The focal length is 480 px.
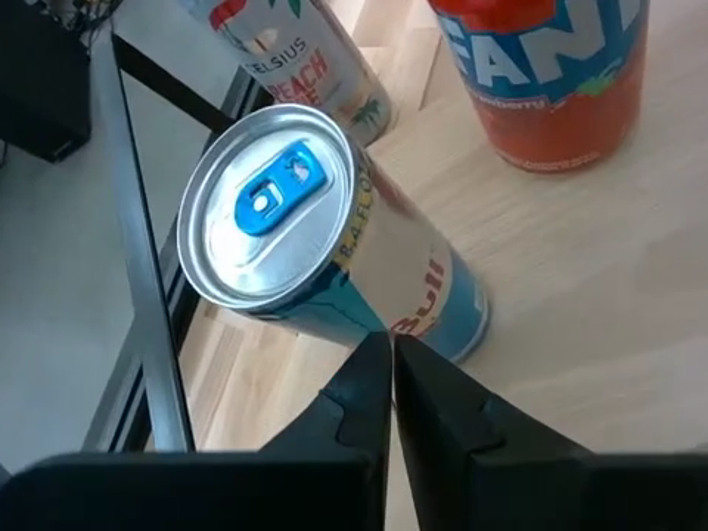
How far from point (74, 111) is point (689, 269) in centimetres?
241.6

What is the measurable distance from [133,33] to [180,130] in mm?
724

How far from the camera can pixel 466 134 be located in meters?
0.245

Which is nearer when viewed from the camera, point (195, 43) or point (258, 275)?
point (258, 275)

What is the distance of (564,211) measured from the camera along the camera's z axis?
213 millimetres

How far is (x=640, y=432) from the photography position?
176mm

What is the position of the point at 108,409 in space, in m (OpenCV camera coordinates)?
(-0.825, 0.483, 1.579)

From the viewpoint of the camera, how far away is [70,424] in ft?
5.402

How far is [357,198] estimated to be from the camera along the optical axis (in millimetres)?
105

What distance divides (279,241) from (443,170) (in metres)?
0.157

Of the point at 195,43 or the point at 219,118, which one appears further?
the point at 195,43

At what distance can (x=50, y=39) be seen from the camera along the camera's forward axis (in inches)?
82.96

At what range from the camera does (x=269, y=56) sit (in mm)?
243

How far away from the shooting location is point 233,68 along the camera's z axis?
1763 millimetres

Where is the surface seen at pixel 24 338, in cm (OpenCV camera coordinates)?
(-134.2, 29.7, 190.7)

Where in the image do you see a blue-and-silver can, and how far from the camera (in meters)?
(313, 235), 0.105 meters

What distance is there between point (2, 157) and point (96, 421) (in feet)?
5.388

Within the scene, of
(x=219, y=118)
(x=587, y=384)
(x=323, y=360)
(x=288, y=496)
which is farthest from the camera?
(x=323, y=360)
